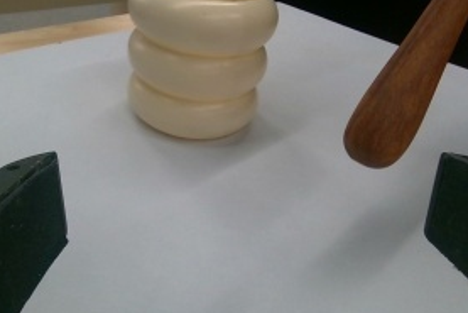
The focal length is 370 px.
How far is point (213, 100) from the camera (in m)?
0.25
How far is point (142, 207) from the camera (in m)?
0.22
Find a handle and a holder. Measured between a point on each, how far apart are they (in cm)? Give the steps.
Handle: at (411, 75), depth ≈ 16.4 cm
Holder: at (201, 51), depth ≈ 22.9 cm
Gap across the image ≈ 9.9 cm
Depth gap = 22.9 − 16.4 = 6.5 cm
Distance = √(gap across the image² + depth gap²) = √(9.9² + 6.5²) = 11.8 cm
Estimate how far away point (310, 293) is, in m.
0.19
